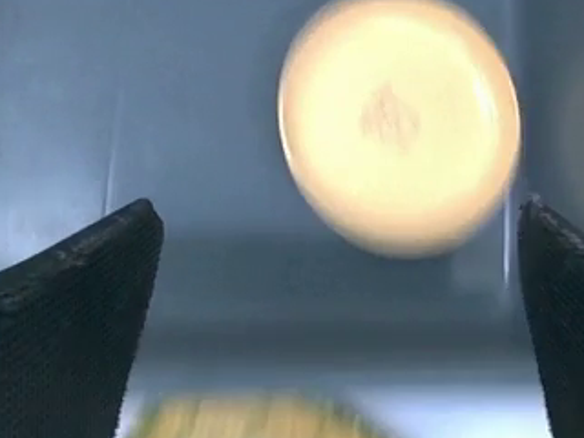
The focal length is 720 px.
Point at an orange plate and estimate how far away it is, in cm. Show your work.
Location: (396, 99)
Opposite edges: (280, 122), (519, 122)
Apparent size = 519 - 280 = 239 px
Actual size ≈ 19.1 cm
Distance from the camera = focal length × actual size / apparent size = 720 × 19.1 / 239 = 57.5 cm
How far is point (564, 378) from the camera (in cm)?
11.1
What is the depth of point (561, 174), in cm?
54.1
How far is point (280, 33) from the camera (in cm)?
56.6
